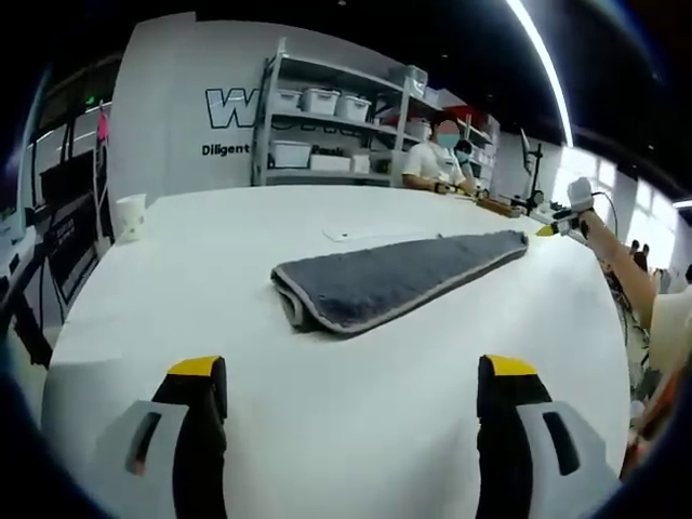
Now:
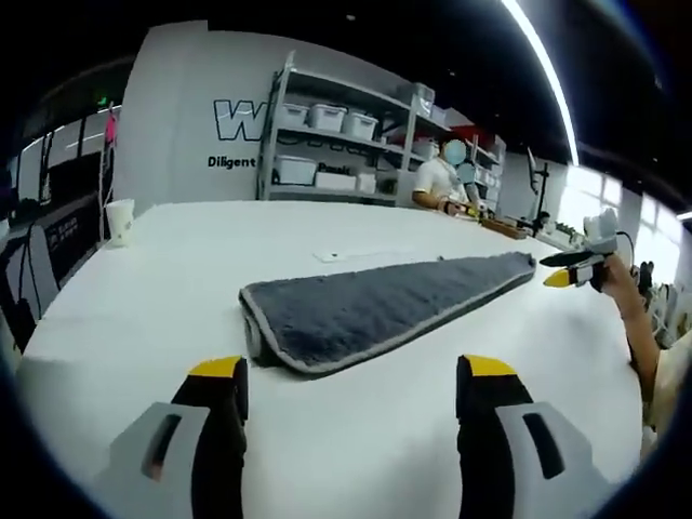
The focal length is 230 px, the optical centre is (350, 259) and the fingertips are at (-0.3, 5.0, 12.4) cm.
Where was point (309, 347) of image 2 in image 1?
[343, 312]
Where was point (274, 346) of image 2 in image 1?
[314, 313]
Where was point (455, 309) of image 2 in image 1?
[456, 280]
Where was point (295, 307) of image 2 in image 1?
[325, 280]
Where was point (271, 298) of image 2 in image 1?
[303, 274]
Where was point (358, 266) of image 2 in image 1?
[369, 244]
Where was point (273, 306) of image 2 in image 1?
[306, 280]
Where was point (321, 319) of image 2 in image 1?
[348, 289]
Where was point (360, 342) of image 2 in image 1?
[383, 307]
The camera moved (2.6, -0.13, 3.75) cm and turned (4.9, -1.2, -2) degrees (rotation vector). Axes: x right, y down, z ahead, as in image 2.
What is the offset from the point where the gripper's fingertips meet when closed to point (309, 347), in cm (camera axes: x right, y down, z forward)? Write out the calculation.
In image 1: (343, 312)
Lens distortion: too large to triangulate
Depth ~ 16.2 cm
Right of the camera ~ -3.1 cm
Down from the camera ~ 6.6 cm
Offset = (right, down, depth) - fingertips = (-3.1, 6.6, 16.2) - (-0.3, 5.0, 12.4) = (-2.8, 1.6, 3.8) cm
Is that point where the fingertips would close? no
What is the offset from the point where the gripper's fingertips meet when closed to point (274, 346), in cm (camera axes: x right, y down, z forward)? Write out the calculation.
In image 1: (314, 313)
Lens distortion: too large to triangulate
Depth ~ 15.3 cm
Right of the camera ~ -5.6 cm
Down from the camera ~ 6.4 cm
Offset = (right, down, depth) - fingertips = (-5.6, 6.4, 15.3) - (-0.3, 5.0, 12.4) = (-5.3, 1.4, 2.9) cm
Is that point where the fingertips would close? no
